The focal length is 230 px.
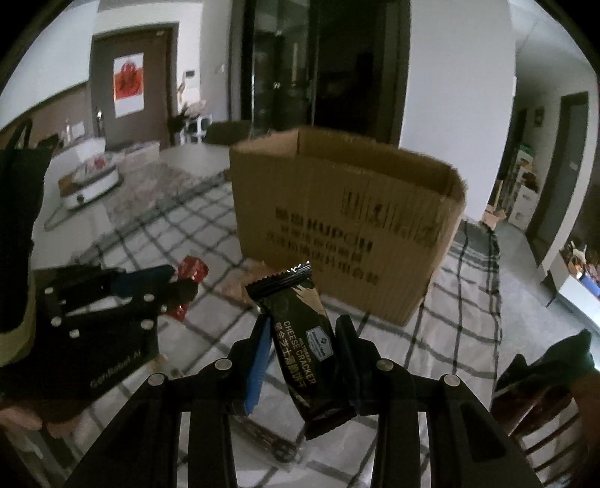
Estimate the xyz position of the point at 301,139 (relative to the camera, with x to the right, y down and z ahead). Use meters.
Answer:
(-0.003, -0.177, 0.312)

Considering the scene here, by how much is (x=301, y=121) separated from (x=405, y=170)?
5.186 feet

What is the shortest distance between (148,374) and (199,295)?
0.11 meters

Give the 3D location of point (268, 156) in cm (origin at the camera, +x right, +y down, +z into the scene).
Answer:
(-3.2, -9.2, 19.2)

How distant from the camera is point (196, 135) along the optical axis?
1861mm

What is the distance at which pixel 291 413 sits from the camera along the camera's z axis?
0.16 metres

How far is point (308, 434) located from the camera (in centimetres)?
8.8

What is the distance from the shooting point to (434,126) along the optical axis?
935 millimetres

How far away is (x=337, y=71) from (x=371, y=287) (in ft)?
5.36

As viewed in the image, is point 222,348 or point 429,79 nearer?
point 222,348

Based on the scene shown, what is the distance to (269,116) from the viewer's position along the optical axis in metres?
1.68

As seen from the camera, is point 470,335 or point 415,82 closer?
point 470,335

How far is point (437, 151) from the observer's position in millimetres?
998

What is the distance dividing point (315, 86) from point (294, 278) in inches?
66.73

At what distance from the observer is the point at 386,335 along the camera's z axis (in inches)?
8.62

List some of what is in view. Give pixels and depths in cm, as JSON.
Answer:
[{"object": "black cheese cracker packet", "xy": [304, 345], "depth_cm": 11.0}]

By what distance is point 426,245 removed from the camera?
15.9 centimetres

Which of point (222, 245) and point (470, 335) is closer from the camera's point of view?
point (470, 335)
